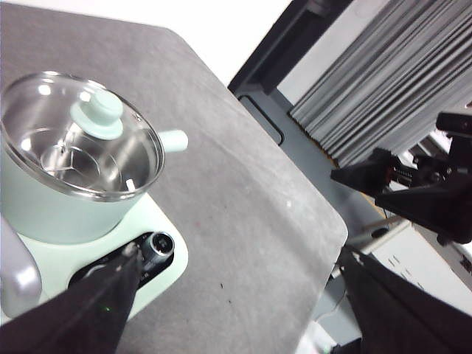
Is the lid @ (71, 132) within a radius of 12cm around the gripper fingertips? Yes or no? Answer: no
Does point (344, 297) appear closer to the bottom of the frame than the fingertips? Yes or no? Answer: yes
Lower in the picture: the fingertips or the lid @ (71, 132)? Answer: the fingertips
